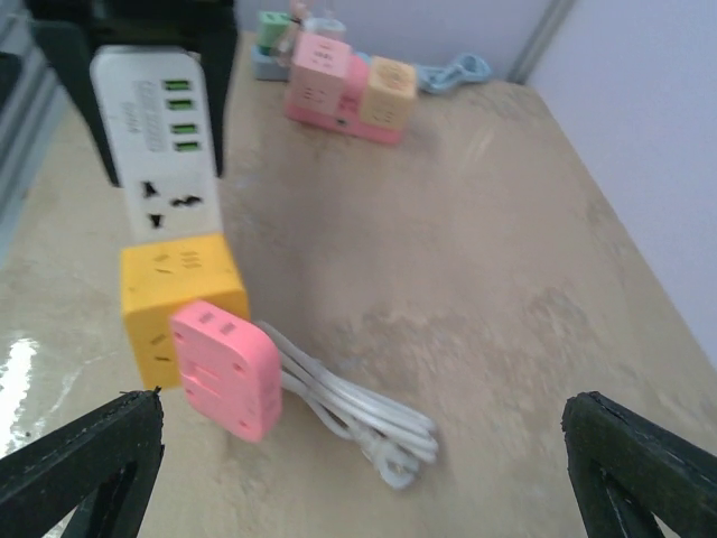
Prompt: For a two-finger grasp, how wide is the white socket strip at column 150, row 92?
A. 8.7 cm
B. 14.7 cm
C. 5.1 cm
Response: C

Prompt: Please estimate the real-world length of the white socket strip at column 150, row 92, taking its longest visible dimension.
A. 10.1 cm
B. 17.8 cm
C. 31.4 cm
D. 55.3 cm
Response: A

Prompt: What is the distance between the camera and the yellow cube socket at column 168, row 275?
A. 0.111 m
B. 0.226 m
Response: B

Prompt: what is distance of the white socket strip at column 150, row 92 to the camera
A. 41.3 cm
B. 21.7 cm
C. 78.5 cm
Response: B

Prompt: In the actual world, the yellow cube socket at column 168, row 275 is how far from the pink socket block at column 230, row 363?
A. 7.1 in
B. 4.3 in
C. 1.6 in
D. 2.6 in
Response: D

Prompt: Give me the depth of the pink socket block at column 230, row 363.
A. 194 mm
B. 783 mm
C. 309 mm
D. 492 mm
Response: A

